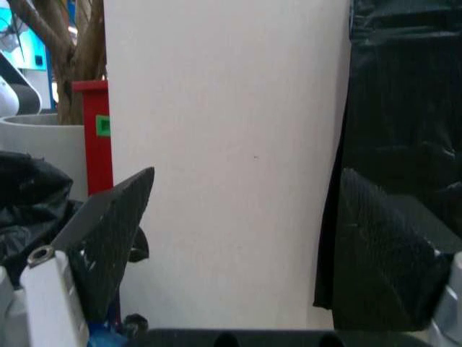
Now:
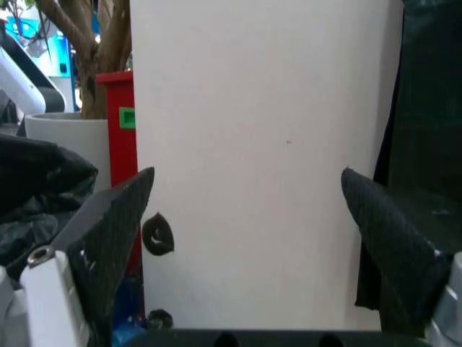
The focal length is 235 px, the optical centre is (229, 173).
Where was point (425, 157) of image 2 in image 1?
[369, 177]
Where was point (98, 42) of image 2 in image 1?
[75, 45]
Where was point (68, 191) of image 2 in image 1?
[42, 202]
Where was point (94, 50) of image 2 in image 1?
[70, 53]
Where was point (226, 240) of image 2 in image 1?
[198, 247]
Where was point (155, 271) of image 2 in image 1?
[130, 278]
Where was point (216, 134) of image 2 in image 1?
[188, 149]
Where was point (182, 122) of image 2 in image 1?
[155, 136]
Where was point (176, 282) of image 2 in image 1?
[150, 287]
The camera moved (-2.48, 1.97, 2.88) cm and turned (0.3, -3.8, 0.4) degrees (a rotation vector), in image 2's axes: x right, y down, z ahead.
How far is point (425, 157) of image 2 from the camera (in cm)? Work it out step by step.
In image 1: (369, 177)
Lens distortion: small
Without the rotation = (369, 177) rotated by (-0.3, 3.8, -0.4) degrees = (391, 177)
Disparity in x = 391 - 425 = -34 px
Pixels from centre = 391 - 229 = 162 px
Depth = (focal length · move right - pixels from centre · move ahead) / disparity = (235 · (-2.48) - 162 · 2.88) / (-34) = (-582.8 - 466.56) / (-34) = -1049.36 / (-34) = 30.9 cm
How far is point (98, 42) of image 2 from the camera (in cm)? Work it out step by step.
In image 1: (75, 45)
Lens distortion: small, but non-square pixels can throw off triangulation
Depth by eye ≈ 80.4 cm
